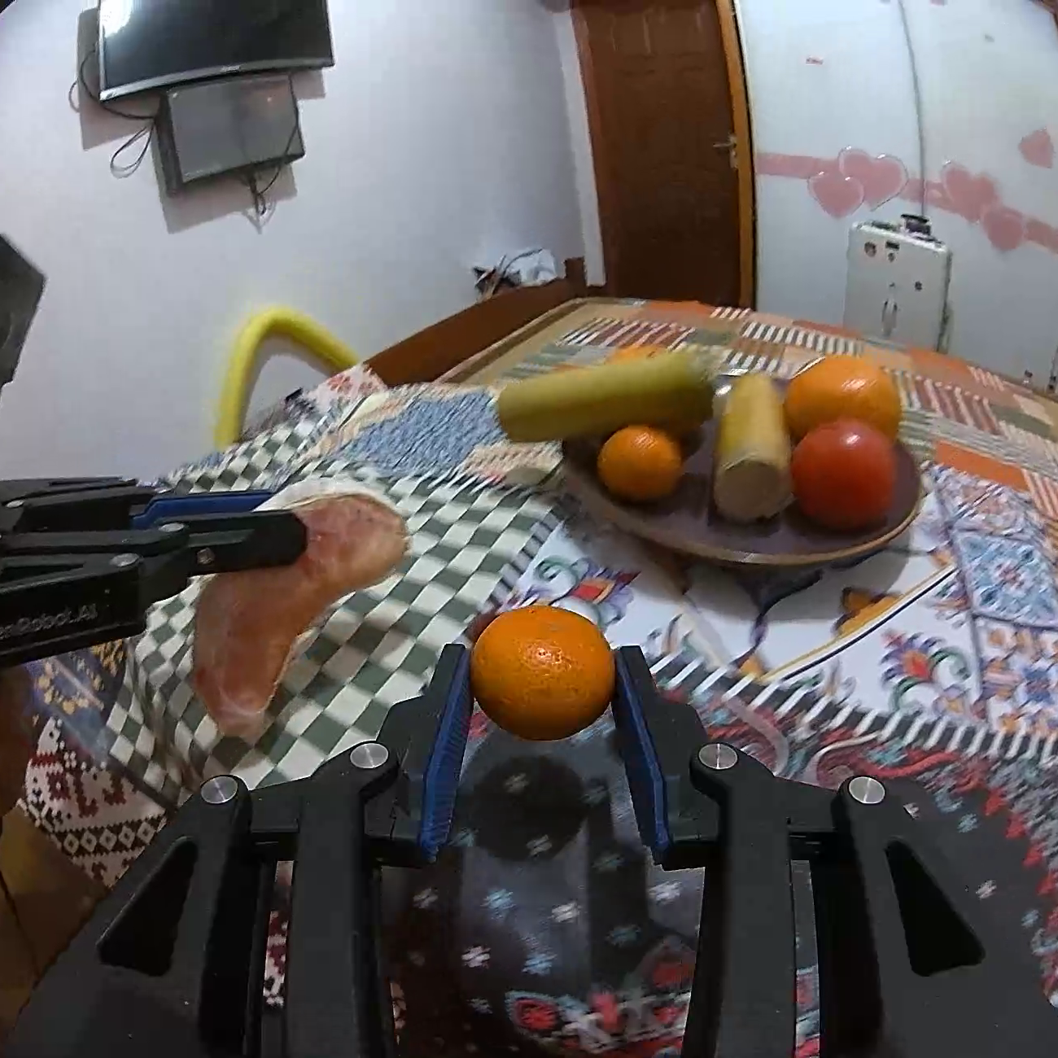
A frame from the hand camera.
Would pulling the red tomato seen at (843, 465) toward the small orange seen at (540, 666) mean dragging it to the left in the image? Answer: yes
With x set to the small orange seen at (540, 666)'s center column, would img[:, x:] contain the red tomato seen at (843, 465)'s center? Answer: yes
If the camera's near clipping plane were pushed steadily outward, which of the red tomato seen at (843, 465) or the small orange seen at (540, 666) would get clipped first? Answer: the small orange
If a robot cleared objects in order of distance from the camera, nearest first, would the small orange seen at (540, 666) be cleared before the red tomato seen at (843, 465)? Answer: yes
